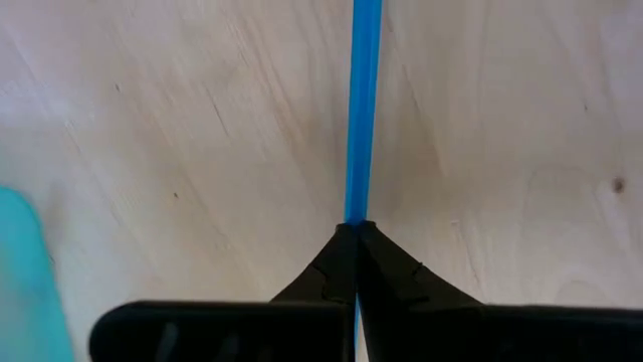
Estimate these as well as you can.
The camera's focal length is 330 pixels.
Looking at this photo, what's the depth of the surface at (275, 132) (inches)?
~5.2 inches
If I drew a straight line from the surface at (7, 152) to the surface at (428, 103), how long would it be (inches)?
~8.1 inches
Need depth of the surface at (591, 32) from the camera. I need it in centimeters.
~9.4 centimeters
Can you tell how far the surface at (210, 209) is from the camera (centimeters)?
~15.1 centimeters
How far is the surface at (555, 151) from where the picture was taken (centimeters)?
~10.7 centimeters
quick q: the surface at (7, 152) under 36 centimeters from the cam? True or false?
true
